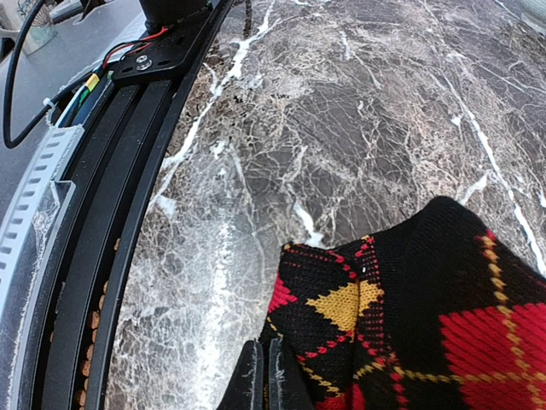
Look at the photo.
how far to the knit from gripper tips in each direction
right by 4.2 cm, up by 2.9 cm and back by 1.2 cm
